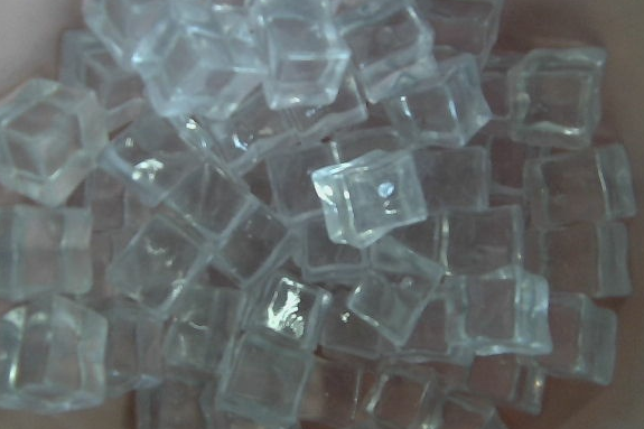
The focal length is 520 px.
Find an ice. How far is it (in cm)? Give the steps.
Location: (42, 137)
Edges: (15, 88), (76, 187)
Span in pixels = √((76 − 15)² + (187 − 88)²) = 116 px
Real span ≈ 2.9 cm
Depth = focal length × real span / span in pixels = 520 × 2.9 / 116 = 13.0 cm
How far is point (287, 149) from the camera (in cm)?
15.1
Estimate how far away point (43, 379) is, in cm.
12.9
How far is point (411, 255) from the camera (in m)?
0.15
